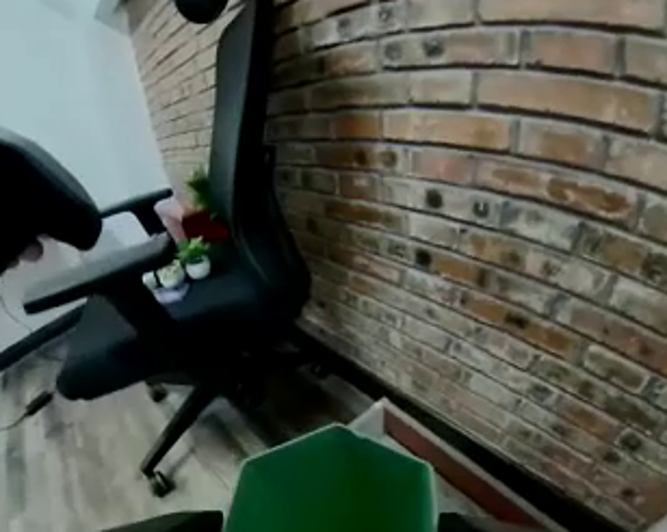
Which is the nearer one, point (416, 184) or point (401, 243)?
point (416, 184)

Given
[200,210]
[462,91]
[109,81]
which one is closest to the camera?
[462,91]

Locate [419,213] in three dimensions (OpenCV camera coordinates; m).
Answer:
(0.156, -0.100, 0.609)

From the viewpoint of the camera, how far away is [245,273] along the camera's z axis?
2.488 feet

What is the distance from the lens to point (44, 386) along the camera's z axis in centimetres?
117.6

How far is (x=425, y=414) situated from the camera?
777 millimetres

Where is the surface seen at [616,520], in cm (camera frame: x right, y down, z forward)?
(60.5, 48.2, 41.6)

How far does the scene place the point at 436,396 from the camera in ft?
2.41

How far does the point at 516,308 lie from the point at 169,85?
139.8cm

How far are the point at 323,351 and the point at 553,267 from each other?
0.75 m

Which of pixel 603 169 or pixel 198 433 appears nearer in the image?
pixel 603 169

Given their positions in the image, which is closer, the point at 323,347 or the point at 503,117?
the point at 503,117

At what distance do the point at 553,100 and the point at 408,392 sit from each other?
2.341 ft

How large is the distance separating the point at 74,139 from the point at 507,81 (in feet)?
5.74

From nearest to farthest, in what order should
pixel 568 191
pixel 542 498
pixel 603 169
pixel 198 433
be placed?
pixel 603 169 < pixel 568 191 < pixel 542 498 < pixel 198 433

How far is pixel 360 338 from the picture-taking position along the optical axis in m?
0.89

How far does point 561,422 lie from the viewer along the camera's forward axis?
0.49m

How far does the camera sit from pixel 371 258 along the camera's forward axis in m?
0.75

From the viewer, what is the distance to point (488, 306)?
21.90 inches

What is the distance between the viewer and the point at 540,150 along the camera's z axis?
16.34 inches

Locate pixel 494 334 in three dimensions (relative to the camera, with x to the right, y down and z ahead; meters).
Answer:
(0.299, 0.115, 0.561)

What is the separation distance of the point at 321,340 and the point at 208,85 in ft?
2.93

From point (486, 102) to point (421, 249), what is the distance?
28.2 cm
